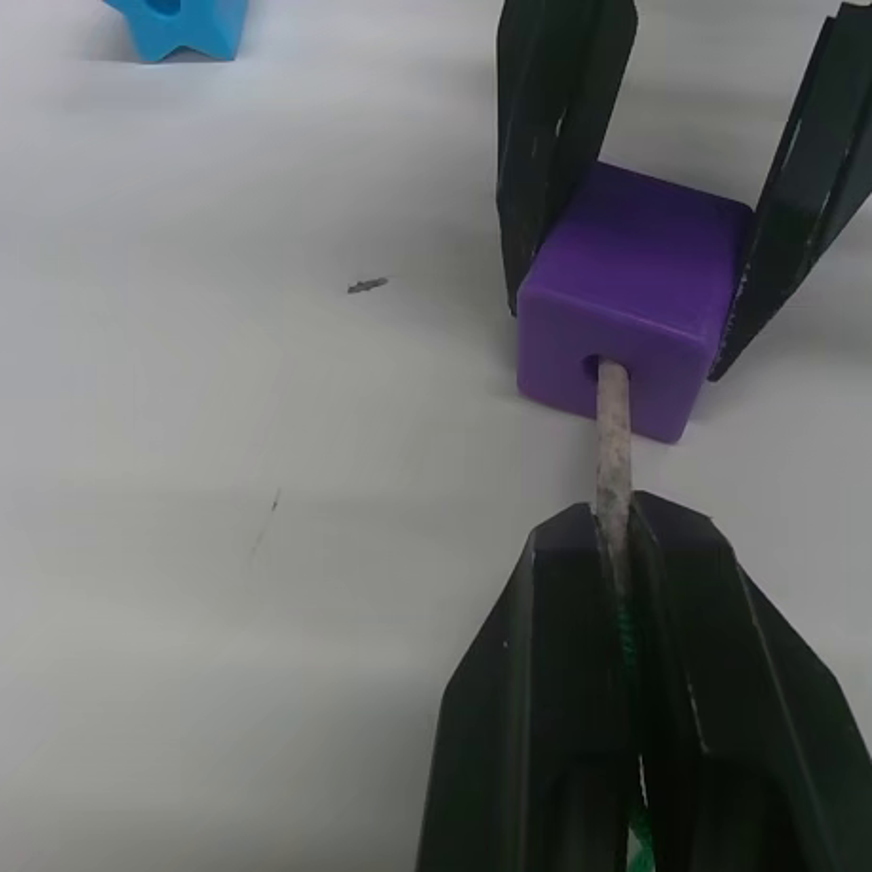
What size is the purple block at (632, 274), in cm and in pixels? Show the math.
Actual size ≈ 3.9 cm
Edge pixels: (587, 416), (663, 181)
Size in the image = √((663 - 587)² + (416 - 181)²) = 247 px
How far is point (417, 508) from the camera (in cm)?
11.5
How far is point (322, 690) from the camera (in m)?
0.102
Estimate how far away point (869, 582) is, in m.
0.109
